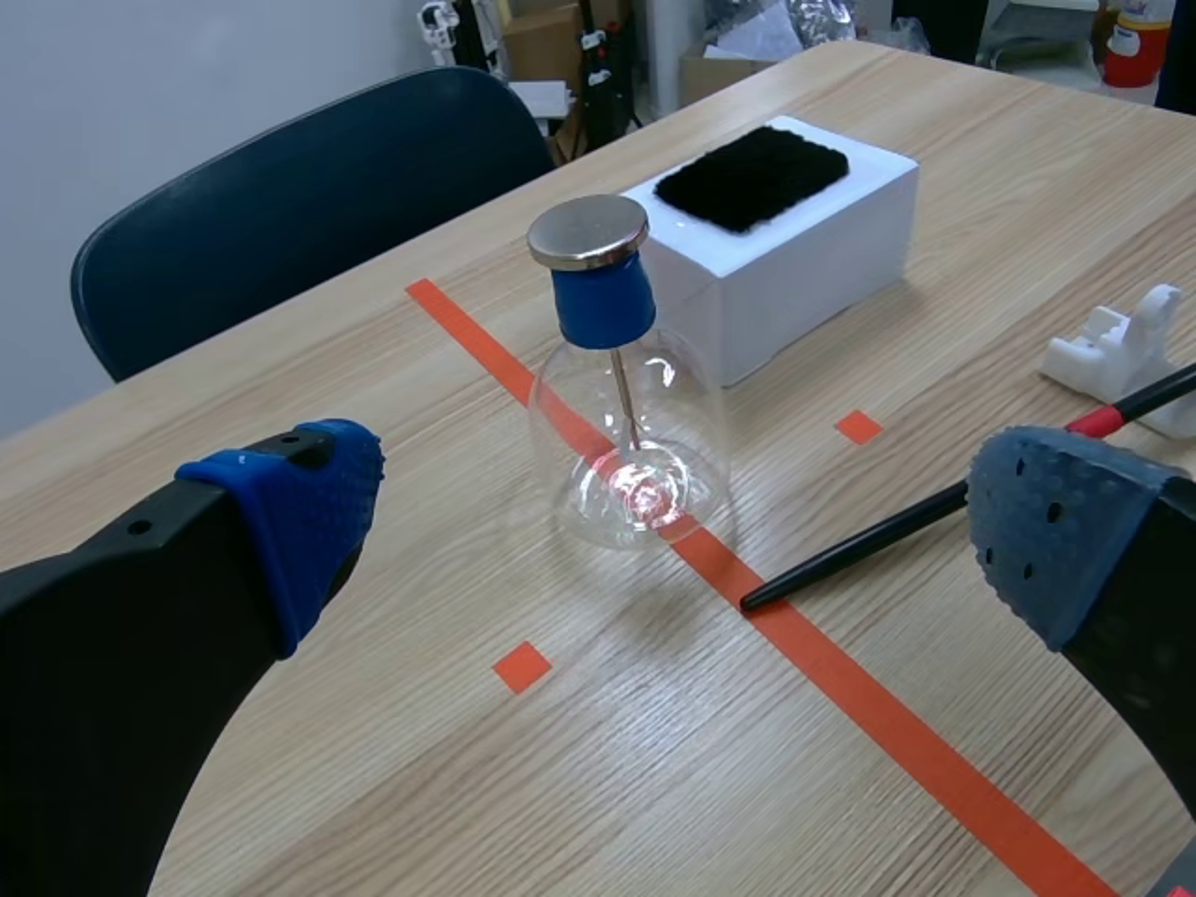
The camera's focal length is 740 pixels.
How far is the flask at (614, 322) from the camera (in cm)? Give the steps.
Real size ≈ 15.9 cm
Edges: (599, 197), (643, 545)
Apparent size = √((643 − 599)² + (545 − 197)²) = 351 px
Depth = focal length × real size / apparent size = 740 × 15.9 / 351 = 33.5 cm
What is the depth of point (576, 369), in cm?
31.3
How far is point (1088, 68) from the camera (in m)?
2.071
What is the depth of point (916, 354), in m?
0.428
